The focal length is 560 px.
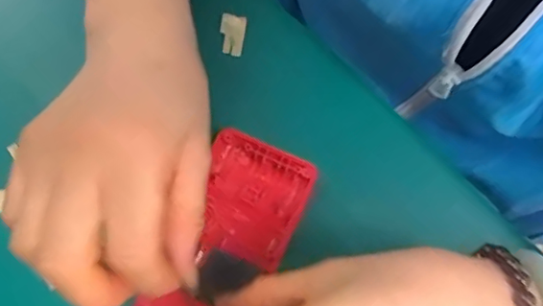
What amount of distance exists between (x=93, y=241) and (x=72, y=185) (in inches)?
0.85

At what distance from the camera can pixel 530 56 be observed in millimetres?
255

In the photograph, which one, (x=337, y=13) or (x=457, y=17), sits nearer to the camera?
(x=457, y=17)

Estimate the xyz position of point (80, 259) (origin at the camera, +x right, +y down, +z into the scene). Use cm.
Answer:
(-6.8, 3.8, 19.2)

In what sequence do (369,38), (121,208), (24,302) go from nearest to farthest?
(121,208)
(369,38)
(24,302)

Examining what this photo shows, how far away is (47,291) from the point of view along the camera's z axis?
0.45 m

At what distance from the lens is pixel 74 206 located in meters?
0.20

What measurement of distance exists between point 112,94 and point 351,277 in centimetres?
11.7

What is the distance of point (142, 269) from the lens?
201mm

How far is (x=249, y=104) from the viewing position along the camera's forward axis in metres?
0.40

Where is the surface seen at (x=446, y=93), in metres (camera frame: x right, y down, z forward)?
(0.094, -0.032, 0.314)

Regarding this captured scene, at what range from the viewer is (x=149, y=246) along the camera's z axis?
0.657 ft

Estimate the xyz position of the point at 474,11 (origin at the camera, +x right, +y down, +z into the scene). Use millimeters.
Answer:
(82, -58, 237)

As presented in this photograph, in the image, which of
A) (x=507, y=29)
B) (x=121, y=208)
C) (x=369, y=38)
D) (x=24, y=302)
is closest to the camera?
(x=121, y=208)

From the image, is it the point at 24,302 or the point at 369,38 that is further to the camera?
the point at 24,302

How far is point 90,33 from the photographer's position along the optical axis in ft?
0.83

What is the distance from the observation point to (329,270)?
0.22 metres

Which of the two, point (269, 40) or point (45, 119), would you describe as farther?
point (269, 40)

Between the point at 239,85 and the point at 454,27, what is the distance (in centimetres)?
17.7

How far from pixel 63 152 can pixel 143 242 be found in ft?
0.15

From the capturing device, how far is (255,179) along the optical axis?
13.05 inches

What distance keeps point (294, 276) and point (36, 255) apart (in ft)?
0.33

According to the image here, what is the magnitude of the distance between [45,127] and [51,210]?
0.126ft
